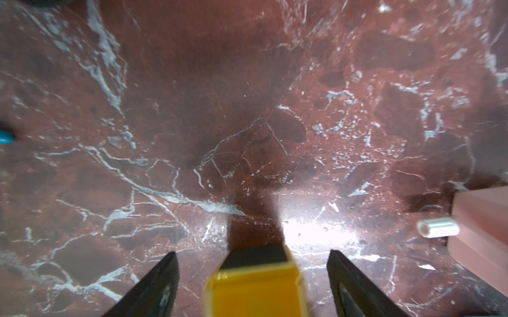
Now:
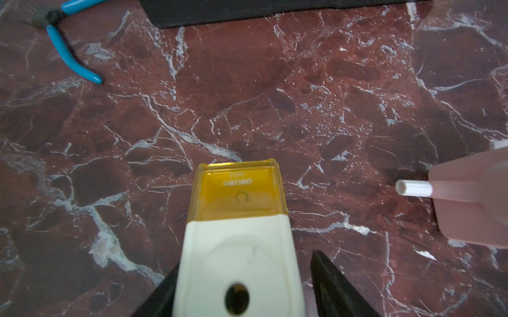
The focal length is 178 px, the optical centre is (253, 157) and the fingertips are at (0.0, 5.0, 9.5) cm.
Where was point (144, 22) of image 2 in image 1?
out of view
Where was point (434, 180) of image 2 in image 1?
[458, 207]
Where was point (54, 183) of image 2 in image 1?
[41, 271]
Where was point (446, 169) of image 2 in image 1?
[473, 203]
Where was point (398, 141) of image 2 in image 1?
[432, 160]
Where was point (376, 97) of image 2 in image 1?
[419, 99]
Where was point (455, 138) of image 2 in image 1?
[503, 144]
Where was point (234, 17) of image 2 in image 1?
out of view
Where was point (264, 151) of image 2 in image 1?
[270, 198]
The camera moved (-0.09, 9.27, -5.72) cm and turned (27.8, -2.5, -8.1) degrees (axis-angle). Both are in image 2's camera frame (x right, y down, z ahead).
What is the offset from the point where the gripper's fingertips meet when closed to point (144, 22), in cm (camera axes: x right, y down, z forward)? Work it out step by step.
Match in image 1: out of view, so can't triangulate
Depth by eye ≈ 19.6 cm
Right of the camera ≈ -12.0 cm
Down from the camera ≈ -14.0 cm
Offset = (right, down, depth) − fingertips = (-12.0, -14.0, 19.6) − (0.0, 5.0, 9.5) = (-12.0, -19.0, 10.1) cm
Would the fingertips close on that exact spot? no
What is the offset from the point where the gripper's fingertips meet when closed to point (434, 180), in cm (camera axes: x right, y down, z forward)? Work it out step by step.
Match in image 1: (458, 207)
Lens distortion: small
Without the rotation = (458, 207) rotated by (-27.8, 2.5, 8.1) degrees = (548, 386)
Disparity in y = 386 − 180 = 206 px
Pixels from centre = 386 − 157 = 229 px
Depth = (focal length × move down − pixels from centre × move ahead) / disparity = (178 × 9.27 − 229 × (-5.72)) / 206 = (1650.06 − (-1309.88)) / 206 = 2959.94 / 206 = 14.4 cm
Right of the camera = (x − centre x) × depth / focal length = (434 − 253) × 14.4 / 178 = 14.6 cm
Down from the camera = (y − centre y) × depth / focal length = (180 − 157) × 14.4 / 178 = 1.9 cm
Offset = (right, down, depth) − fingertips = (14.6, 1.9, 14.4) − (0.0, 5.0, 9.5) = (14.6, -3.1, 4.9) cm
Would the fingertips close on that exact spot? no
